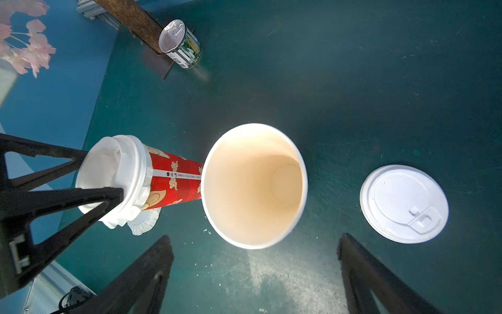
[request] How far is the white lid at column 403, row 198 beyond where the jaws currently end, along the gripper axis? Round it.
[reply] ~11cm.
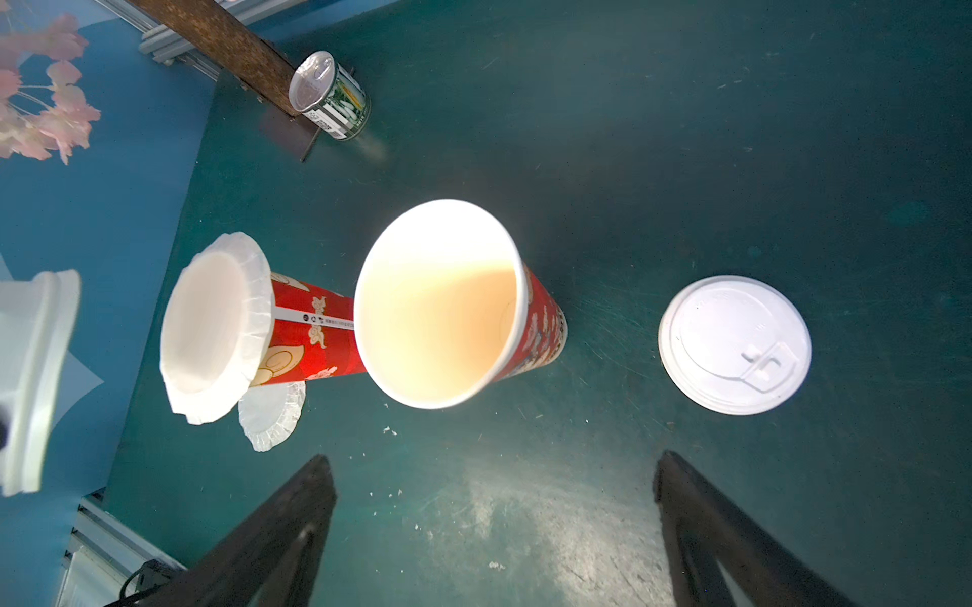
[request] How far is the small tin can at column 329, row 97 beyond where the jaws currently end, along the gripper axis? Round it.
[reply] ~39cm.
